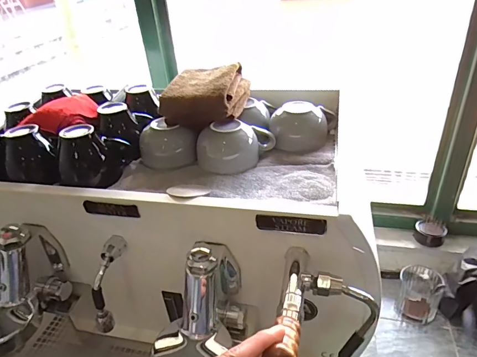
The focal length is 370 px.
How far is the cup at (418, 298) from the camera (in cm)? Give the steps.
Opposite edges: (422, 265), (423, 324)
True span across the view: about 12.6 cm
Span in the image = sqrt((423 - 422)^2 + (324 - 265)^2) = 59 px
Depth = focal length * true span / span in the image = 370 * 12.6 / 59 = 79.0 cm
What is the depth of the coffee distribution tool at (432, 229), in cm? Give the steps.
Opposite edges: (414, 231), (448, 231)
True span across the view: about 7.9 cm
Span in the image = 448 - 414 = 34 px
Depth = focal length * true span / span in the image = 370 * 7.9 / 34 = 86.0 cm
